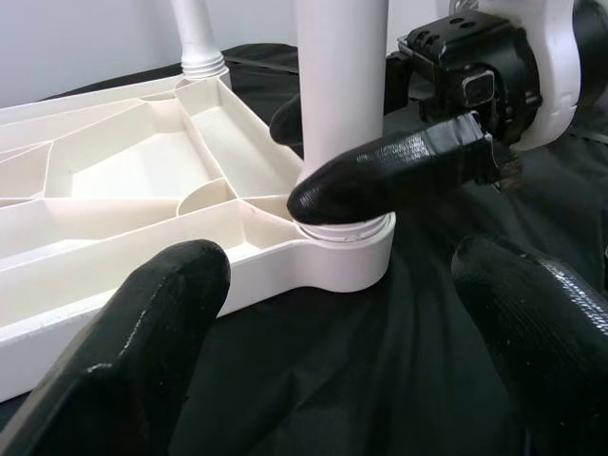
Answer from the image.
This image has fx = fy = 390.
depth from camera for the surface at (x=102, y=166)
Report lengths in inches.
11.2 inches.

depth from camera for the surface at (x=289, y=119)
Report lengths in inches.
7.4 inches.

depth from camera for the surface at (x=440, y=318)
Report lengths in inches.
6.4 inches.

